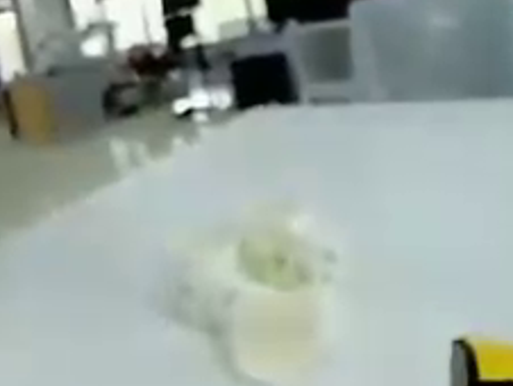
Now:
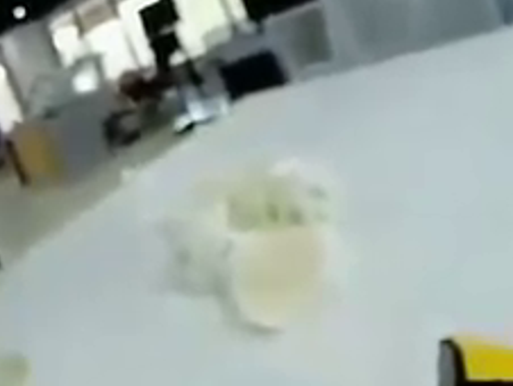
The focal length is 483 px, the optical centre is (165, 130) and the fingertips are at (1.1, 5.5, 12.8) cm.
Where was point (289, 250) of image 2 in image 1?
[293, 309]
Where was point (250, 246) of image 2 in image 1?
[255, 298]
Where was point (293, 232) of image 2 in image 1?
[299, 291]
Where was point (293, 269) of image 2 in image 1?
[295, 327]
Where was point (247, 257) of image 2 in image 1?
[250, 308]
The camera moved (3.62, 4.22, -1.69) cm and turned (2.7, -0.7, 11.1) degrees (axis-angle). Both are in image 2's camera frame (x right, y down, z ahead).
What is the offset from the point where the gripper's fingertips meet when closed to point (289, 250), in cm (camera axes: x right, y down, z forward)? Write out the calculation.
In image 1: (293, 309)
Lens distortion: too large to triangulate
Estimated depth: about 35.3 cm
Right of the camera: about 9.5 cm
Down from the camera: about 9.2 cm
From the fingertips = (right, down, depth) - fingertips = (9.5, 9.2, 35.3) - (1.1, 5.5, 12.8) = (8.4, 3.7, 22.5) cm
If I closed now, would that point be between the fingertips? no
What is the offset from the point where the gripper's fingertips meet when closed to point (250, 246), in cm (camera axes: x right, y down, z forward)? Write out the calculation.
In image 1: (255, 298)
Lens distortion: too large to triangulate
Estimated depth: about 35.2 cm
Right of the camera: about 6.4 cm
Down from the camera: about 8.7 cm
From the fingertips = (right, down, depth) - fingertips = (6.4, 8.7, 35.2) - (1.1, 5.5, 12.8) = (5.3, 3.2, 22.4) cm
If I closed now, would that point be between the fingertips? no
